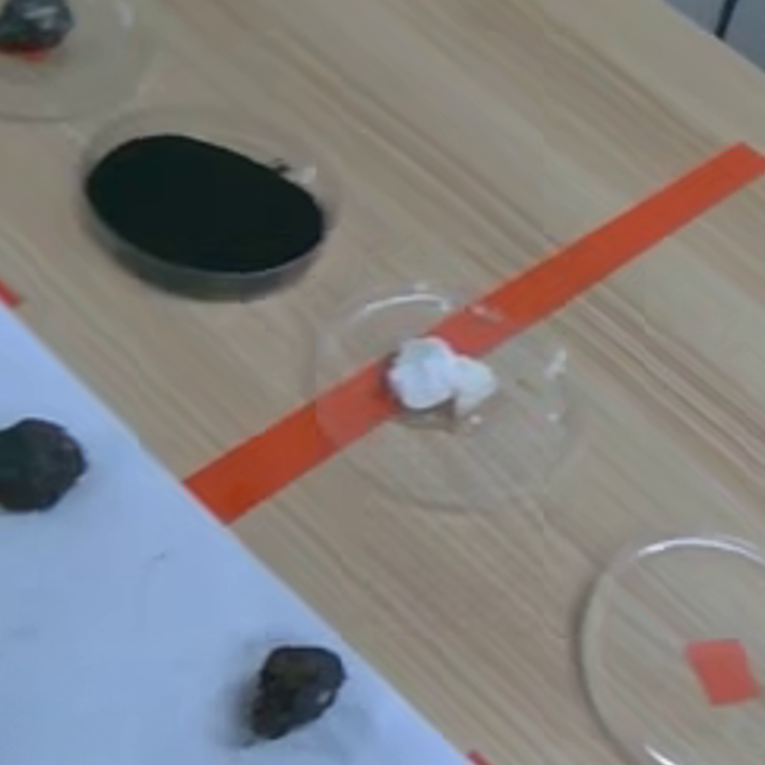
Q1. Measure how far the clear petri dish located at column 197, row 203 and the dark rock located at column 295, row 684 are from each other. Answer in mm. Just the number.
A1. 193

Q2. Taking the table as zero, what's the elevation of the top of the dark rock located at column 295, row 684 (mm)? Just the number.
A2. 20

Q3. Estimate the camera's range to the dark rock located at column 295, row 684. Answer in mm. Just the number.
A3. 314

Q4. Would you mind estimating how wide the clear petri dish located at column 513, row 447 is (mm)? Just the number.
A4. 88

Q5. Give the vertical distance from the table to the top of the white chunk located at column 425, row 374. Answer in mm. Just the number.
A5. 16

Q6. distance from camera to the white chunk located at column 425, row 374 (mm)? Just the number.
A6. 404

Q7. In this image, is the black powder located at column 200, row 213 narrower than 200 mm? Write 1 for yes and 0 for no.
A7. 1

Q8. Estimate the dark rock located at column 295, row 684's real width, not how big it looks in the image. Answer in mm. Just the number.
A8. 22

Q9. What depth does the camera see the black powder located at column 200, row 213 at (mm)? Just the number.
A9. 431

